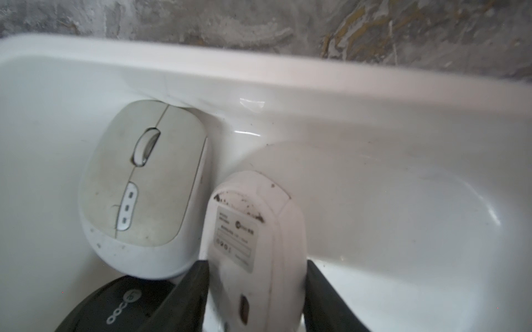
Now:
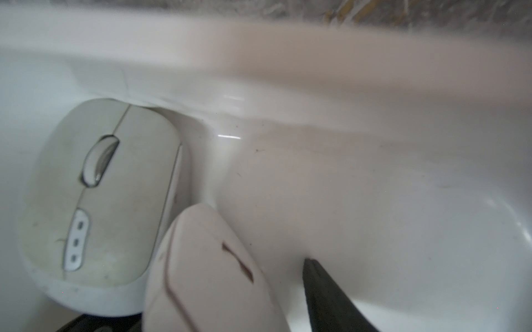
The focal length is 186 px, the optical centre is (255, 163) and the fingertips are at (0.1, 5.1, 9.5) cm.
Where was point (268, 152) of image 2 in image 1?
[276, 145]
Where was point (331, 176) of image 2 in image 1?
[330, 166]
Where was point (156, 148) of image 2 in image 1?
[188, 139]
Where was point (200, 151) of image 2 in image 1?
[220, 144]
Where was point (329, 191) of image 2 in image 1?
[328, 178]
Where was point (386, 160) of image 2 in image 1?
[376, 153]
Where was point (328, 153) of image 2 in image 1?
[328, 147]
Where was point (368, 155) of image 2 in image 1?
[361, 149]
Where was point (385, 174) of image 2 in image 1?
[375, 165]
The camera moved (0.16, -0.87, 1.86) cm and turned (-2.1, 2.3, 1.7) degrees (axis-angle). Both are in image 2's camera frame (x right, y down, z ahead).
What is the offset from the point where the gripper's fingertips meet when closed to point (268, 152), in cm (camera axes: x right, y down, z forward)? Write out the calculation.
Same point in image 1: (276, 145)
Lens distortion: small
Without the rotation = (276, 145) rotated by (2.1, -2.3, -1.7) degrees = (268, 138)
Disparity in y = 138 - 152 = -14 px
Pixels from centre = 138 - 163 = -25 px
Depth = (focal length * move down - pixels from centre * move ahead) / disparity = (186 * (-0.87) - (-25) * 1.86) / (-14) = (-161.82 - (-46.5)) / (-14) = -115.32 / (-14) = 8.2 cm
Right of the camera = (x - centre x) * depth / focal length = (268 - 255) * 8.2 / 186 = 0.6 cm
Down from the camera = (y - centre y) * depth / focal length = (152 - 163) * 8.2 / 186 = -0.5 cm
From the fingertips = (right, down, depth) - fingertips = (0.6, -0.5, 8.2) - (0.1, 5.1, 9.5) = (0.5, -5.6, -1.3) cm
Between the fingers? no
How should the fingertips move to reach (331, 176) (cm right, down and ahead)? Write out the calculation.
Same point in image 1: (330, 166)
Lens distortion: small
Without the rotation = (330, 166) rotated by (2.1, -2.3, -1.7) degrees = (321, 157)
Disparity in y = 157 - 176 = -19 px
Pixels from centre = 157 - 163 = -6 px
Depth = (focal length * move down - pixels from centre * move ahead) / disparity = (186 * (-0.87) - (-6) * 1.86) / (-19) = (-161.82 - (-11.16)) / (-19) = -150.66 / (-19) = 7.9 cm
Right of the camera = (x - centre x) * depth / focal length = (331 - 255) * 7.9 / 186 = 3.2 cm
Down from the camera = (y - centre y) * depth / focal length = (176 - 163) * 7.9 / 186 = 0.6 cm
From the fingertips = (right, down, depth) - fingertips = (3.2, 0.6, 7.9) - (0.1, 5.1, 9.5) = (3.1, -4.5, -1.6) cm
Between the fingers? no
